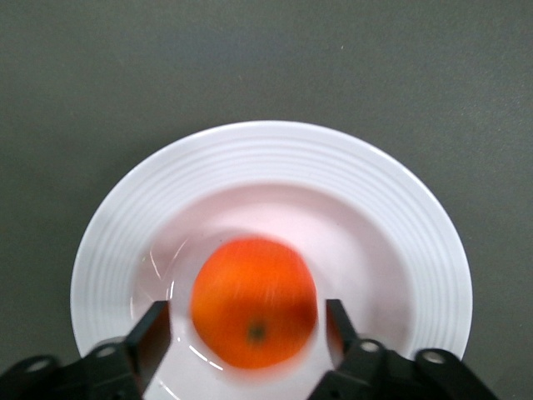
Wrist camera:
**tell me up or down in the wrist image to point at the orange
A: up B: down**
A

